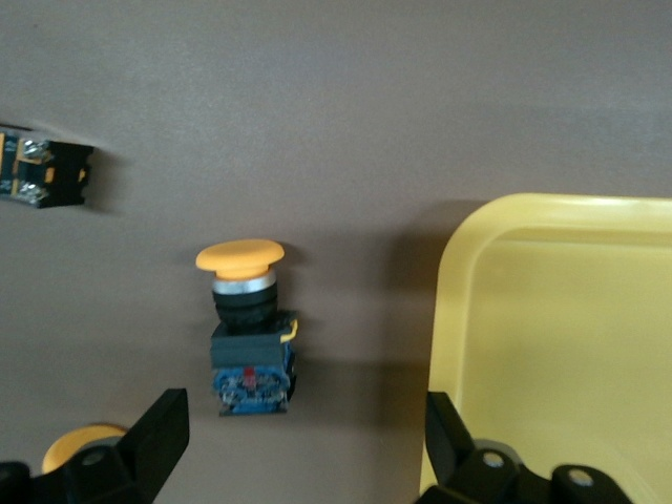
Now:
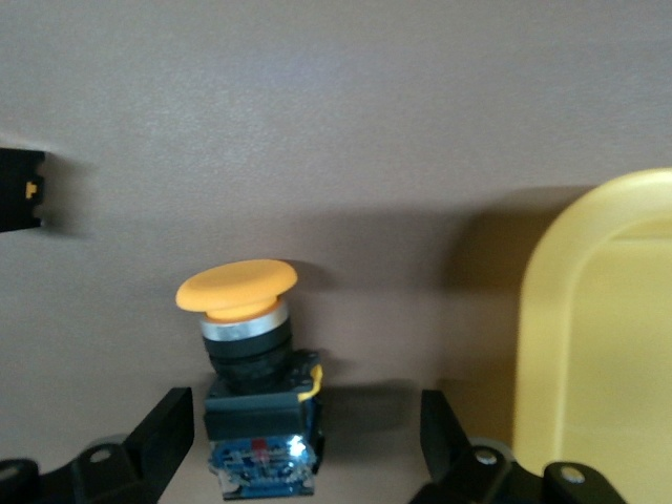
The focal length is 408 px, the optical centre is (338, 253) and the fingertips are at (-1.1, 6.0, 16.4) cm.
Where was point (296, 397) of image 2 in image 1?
[279, 338]
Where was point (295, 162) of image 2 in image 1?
[287, 169]
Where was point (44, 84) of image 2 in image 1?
[98, 95]
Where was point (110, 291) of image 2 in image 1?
[136, 257]
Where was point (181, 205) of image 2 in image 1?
[197, 195]
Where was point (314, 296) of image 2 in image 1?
[295, 270]
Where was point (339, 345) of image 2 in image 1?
[311, 308]
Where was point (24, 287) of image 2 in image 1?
[66, 250]
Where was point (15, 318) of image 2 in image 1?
[56, 274]
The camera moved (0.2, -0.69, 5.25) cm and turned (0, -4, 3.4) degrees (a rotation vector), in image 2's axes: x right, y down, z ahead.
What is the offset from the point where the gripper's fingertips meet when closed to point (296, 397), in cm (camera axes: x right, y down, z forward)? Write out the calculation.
Same point in image 1: (279, 338)
Lens distortion: small
Corrected for the turn = (279, 338) rotated by (0, 4, -3.4) degrees = (313, 340)
Shift in y = 340 - 397 = -57 px
Pixels from centre = 340 - 253 = 87 px
Depth = (focal length × move down - pixels from centre × move ahead) / shift = (408 × (-0.69) - 87 × 5.25) / (-57) = (-281.52 - 456.75) / (-57) = -738.27 / (-57) = 13.0 cm
Right of the camera = (x - centre x) × depth / focal length = (296 - 338) × 13.0 / 408 = -1.3 cm
Down from the camera = (y - centre y) × depth / focal length = (397 - 253) × 13.0 / 408 = 4.6 cm
Offset = (right, down, depth) - fingertips = (-1.3, 4.6, 13.0) - (-1.1, 6.0, 16.4) = (-0.2, -1.4, -3.4) cm
Between the fingers? maybe
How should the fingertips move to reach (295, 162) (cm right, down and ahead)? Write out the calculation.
Same point in image 1: (287, 169)
Lens distortion: small
Corrected for the turn = (287, 169) rotated by (0, 4, -3.4) degrees = (311, 172)
Shift in x = 311 - 295 = 16 px
Pixels from centre = 311 - 338 = -27 px
Depth = (focal length × move right - pixels from centre × move ahead) / shift = (408 × 0.2 - (-27) × 5.25) / 16 = (81.6 - (-141.75)) / 16 = 223.35 / 16 = 14.0 cm
Right of the camera = (x - centre x) × depth / focal length = (295 - 338) × 14.0 / 408 = -1.5 cm
Down from the camera = (y - centre y) × depth / focal length = (162 - 253) × 14.0 / 408 = -3.1 cm
Offset = (right, down, depth) - fingertips = (-1.5, -3.1, 14.0) - (-1.1, 6.0, 16.4) = (-0.4, -9.1, -2.4) cm
Between the fingers? no
